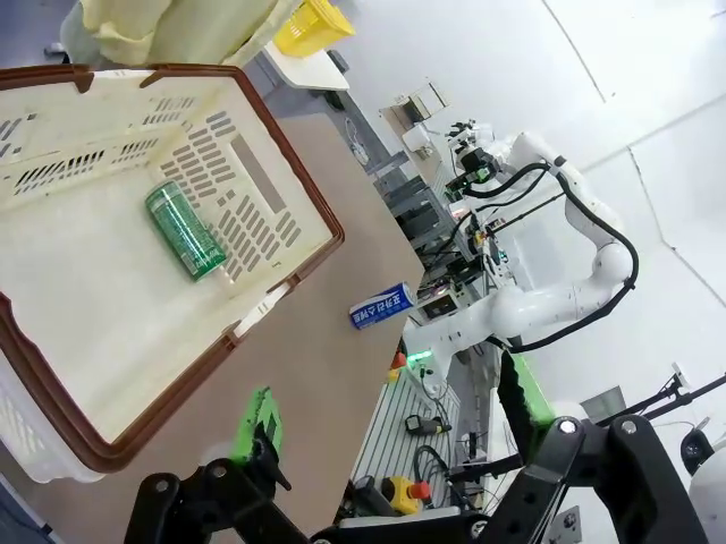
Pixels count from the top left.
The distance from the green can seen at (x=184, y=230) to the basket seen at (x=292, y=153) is 6.7 inches.
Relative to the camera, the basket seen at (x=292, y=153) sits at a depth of 18.2 inches.
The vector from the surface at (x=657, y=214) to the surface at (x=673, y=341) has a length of 66.3 inches.
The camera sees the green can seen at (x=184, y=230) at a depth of 19.1 inches.
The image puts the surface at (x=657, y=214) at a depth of 147.7 inches.
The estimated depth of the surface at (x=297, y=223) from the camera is 19.3 inches.
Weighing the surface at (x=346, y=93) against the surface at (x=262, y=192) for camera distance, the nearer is the surface at (x=262, y=192).
